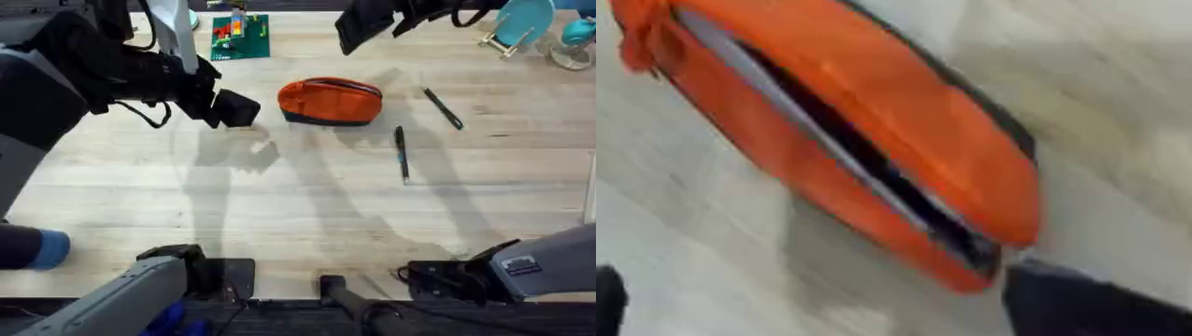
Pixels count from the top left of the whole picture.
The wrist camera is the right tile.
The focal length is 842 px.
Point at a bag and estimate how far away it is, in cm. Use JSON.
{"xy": [822, 92], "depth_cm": 32.1}
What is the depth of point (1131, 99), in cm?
39.9
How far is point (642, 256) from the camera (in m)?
0.45
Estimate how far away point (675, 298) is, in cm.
44.7
